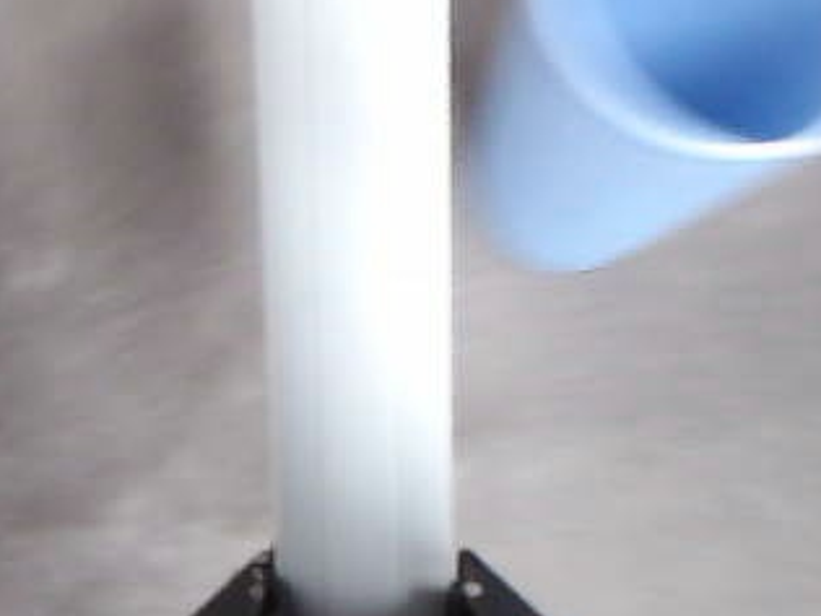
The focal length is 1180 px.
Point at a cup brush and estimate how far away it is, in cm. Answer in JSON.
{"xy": [346, 196], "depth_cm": 11.0}
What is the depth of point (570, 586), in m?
0.323
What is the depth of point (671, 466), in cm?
33.7
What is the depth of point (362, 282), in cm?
11.1
